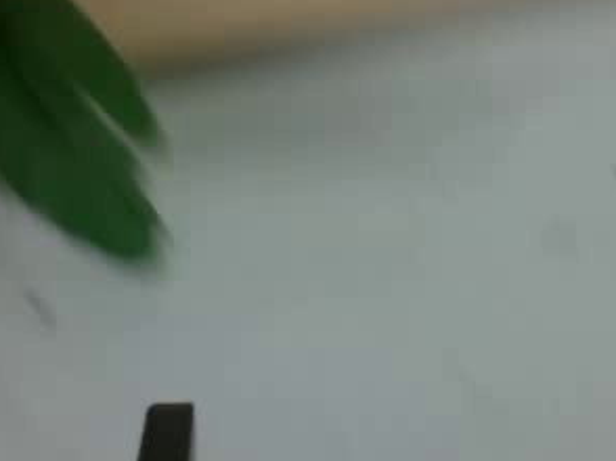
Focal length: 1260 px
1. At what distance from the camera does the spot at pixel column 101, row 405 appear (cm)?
Approx. 32.5 cm.
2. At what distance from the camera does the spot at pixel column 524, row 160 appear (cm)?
Approx. 31.6 cm.
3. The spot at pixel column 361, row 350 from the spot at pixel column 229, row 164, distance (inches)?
Approx. 2.3 in.
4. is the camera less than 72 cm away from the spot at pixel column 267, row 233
Yes.
